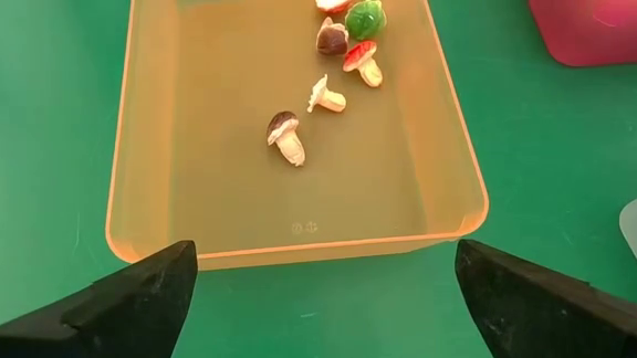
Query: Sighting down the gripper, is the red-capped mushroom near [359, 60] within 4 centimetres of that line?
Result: No
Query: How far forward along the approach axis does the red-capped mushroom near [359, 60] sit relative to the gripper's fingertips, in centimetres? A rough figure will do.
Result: 19 centimetres
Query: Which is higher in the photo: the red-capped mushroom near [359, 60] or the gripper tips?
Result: The red-capped mushroom near [359, 60]
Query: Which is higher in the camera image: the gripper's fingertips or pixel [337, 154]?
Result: Pixel [337, 154]
